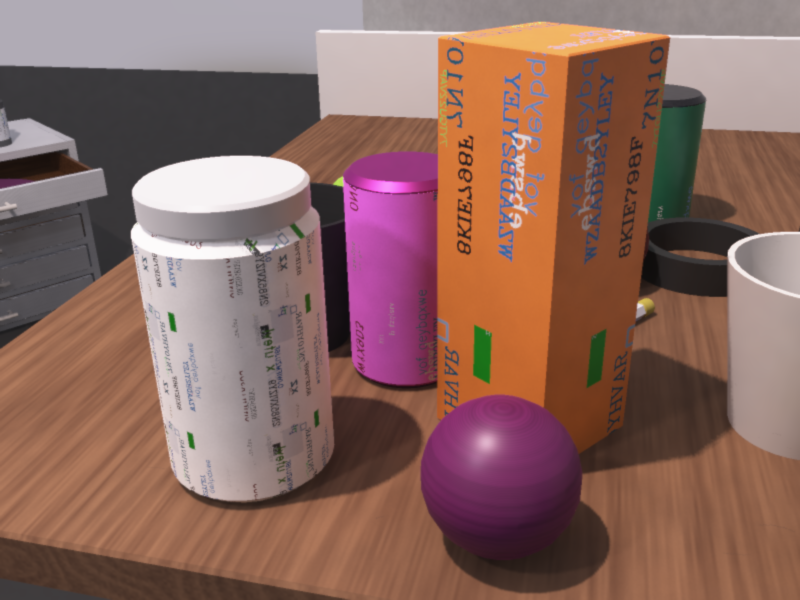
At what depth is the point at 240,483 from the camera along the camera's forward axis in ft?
1.187

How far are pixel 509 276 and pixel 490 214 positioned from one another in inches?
1.13

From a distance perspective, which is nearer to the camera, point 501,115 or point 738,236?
point 501,115

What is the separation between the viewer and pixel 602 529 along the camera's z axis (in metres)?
0.353

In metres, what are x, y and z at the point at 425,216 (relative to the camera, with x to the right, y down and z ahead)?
(0.013, -0.043, 0.413)

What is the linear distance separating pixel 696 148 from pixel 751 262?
0.258 m

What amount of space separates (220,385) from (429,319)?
13.8 cm

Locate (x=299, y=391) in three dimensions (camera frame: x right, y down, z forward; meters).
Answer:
(-0.044, 0.040, 0.356)

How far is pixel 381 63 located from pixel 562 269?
0.763 metres

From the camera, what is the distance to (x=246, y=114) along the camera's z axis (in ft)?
13.421

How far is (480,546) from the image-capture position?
1.028 feet

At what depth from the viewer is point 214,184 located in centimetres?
33.4

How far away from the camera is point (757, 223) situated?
687 mm

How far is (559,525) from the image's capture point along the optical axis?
1.028ft

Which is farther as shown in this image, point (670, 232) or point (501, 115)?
point (670, 232)

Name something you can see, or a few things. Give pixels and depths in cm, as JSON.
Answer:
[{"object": "box", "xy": [544, 215], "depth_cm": 33.1}, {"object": "ball", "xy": [501, 477], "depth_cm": 30.3}]

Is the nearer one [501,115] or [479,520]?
[479,520]

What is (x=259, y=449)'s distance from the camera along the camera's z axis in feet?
1.167
